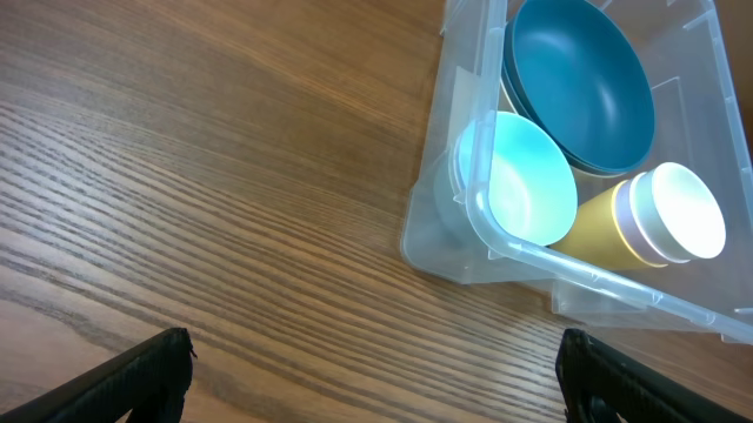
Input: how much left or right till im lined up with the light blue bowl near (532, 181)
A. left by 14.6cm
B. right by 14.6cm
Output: B. right by 14.6cm
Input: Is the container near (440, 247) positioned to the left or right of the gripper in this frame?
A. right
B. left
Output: A. right
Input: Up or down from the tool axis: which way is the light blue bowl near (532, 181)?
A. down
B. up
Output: A. down
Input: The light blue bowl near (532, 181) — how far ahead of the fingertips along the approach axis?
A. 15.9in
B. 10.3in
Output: B. 10.3in
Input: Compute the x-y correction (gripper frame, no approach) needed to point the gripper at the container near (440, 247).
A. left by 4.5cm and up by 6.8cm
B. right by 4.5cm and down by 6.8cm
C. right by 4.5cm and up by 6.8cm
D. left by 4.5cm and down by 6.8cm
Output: B. right by 4.5cm and down by 6.8cm
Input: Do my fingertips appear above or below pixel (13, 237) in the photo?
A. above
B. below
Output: B. below
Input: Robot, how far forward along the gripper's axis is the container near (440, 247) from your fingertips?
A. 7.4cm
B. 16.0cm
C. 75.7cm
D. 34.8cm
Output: B. 16.0cm
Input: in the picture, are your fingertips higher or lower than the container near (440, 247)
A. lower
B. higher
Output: A. lower
